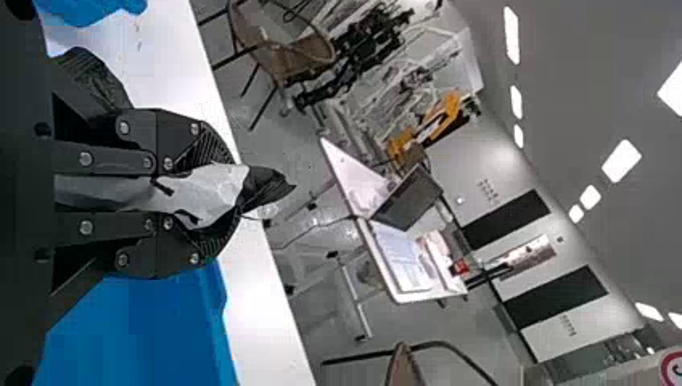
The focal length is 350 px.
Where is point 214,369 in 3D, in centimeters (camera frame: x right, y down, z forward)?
(-9.0, 12.1, 23.6)

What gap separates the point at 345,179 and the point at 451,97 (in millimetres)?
5346

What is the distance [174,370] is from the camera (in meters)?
0.244

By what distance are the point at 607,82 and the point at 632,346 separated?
22.329 feet

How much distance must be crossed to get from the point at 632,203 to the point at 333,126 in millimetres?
4202

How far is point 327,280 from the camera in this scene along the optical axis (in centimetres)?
218.9

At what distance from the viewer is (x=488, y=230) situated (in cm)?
849.3

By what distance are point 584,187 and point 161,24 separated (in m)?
7.149

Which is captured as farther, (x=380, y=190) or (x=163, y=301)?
(x=380, y=190)

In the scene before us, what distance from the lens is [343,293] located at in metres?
2.266

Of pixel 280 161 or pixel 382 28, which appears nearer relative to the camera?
pixel 280 161

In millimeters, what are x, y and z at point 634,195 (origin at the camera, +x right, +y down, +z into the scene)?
(3766, 53, 4528)

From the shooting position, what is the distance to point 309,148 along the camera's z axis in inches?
124.05

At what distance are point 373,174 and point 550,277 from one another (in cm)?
854.1

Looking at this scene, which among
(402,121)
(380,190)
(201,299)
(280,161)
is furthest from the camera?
(402,121)

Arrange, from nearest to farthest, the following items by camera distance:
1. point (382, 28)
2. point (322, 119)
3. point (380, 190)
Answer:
1. point (380, 190)
2. point (382, 28)
3. point (322, 119)

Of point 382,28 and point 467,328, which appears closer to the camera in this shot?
point 382,28

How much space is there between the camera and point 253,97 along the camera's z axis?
107.54 inches

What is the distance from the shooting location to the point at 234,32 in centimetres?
185.0

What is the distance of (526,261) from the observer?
8412 mm

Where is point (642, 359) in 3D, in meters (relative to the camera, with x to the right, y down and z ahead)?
(5.097, 2.899, 5.982)

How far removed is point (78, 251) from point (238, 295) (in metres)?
0.285

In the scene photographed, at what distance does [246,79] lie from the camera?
2.824 m
